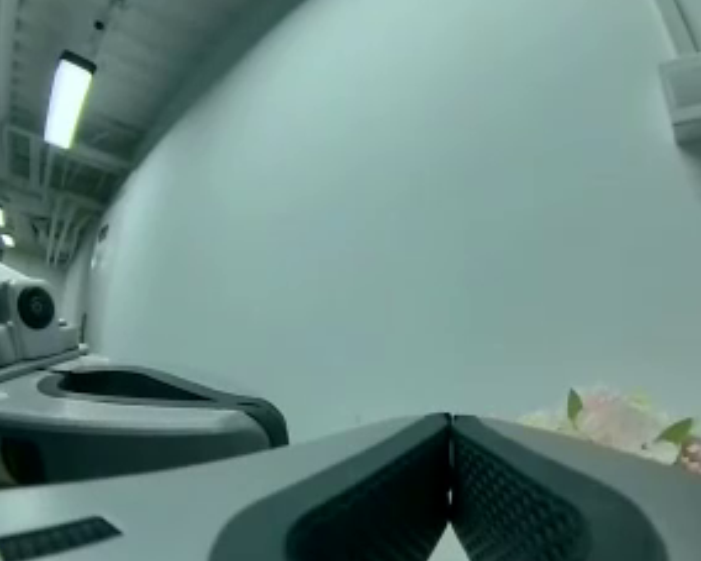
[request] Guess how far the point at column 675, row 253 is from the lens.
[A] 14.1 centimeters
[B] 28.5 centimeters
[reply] B
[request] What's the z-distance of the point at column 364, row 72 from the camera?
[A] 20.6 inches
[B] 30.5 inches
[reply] B
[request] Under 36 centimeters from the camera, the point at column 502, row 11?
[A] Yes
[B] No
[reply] B
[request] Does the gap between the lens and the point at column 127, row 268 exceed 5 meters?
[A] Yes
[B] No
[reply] B
